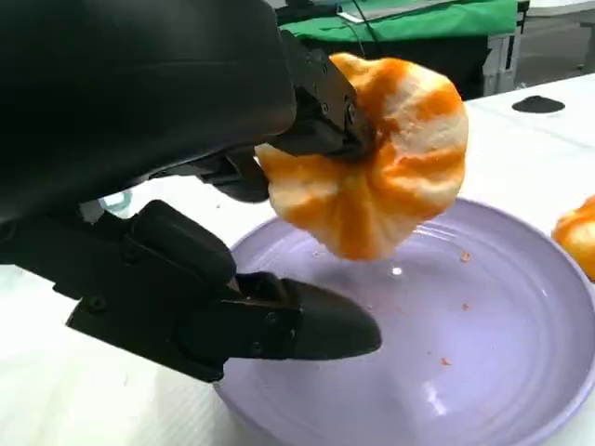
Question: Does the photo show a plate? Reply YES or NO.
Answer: YES

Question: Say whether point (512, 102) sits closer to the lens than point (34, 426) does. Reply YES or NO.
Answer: NO

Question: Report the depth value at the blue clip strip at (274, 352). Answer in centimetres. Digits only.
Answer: not visible

